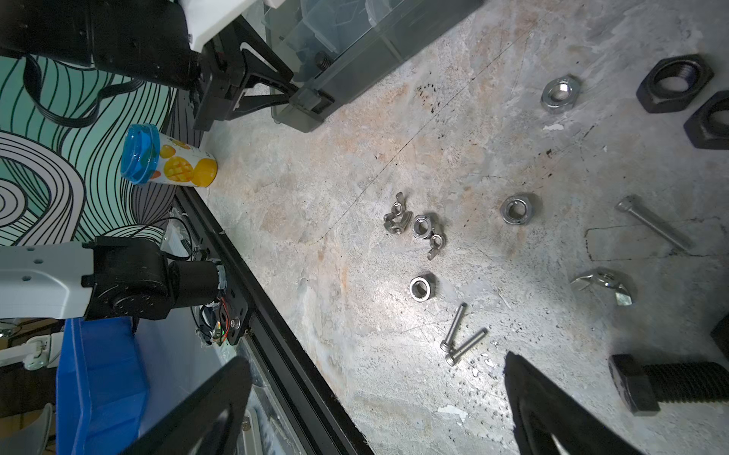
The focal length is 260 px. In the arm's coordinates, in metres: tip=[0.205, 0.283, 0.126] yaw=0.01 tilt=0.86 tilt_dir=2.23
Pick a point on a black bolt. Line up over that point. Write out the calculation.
Black bolt: pixel (666, 383)
Going straight down, the gripper lands at: (464, 323)
Gap right in the image ≈ 0.100 m
Gap up in the image ≈ -0.015 m
Image right, in the arm's axes = (cos(yaw), sin(yaw)) = (cos(0.01), sin(0.01)) = (1.000, 0.010)
Image up, in the arm's axes = (-sin(yaw), cos(yaw)) = (-0.010, 1.000)
Move = gap right × image right + gap up × image up = 0.100 × (1.000, 0.010) + (-0.015) × (-0.010, 1.000) = (0.100, -0.014) m
Goal = tip + move = (0.205, 0.283) + (0.100, -0.014) = (0.305, 0.269) m
Distance to move = √(0.100² + (-0.014)²) = 0.101 m
Lined up before the move (within 0.02 m)? 0.101 ≥ 0.02, so no
